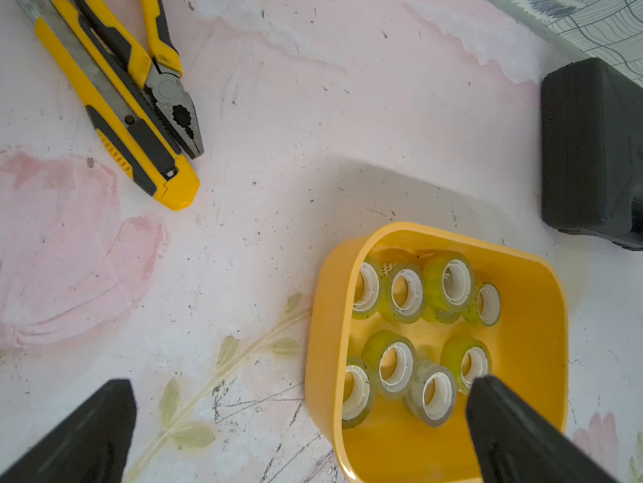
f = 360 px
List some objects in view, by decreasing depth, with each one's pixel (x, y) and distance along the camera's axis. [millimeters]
1. clear tape roll: [485, 309], 360 mm
2. clear tape roll: [467, 358], 346 mm
3. clear tape roll: [447, 279], 324 mm
4. clear tape roll: [431, 395], 323 mm
5. clear tape roll: [401, 300], 316 mm
6. clear tape roll: [392, 356], 309 mm
7. clear tape roll: [368, 288], 294 mm
8. clear tape roll: [360, 383], 275 mm

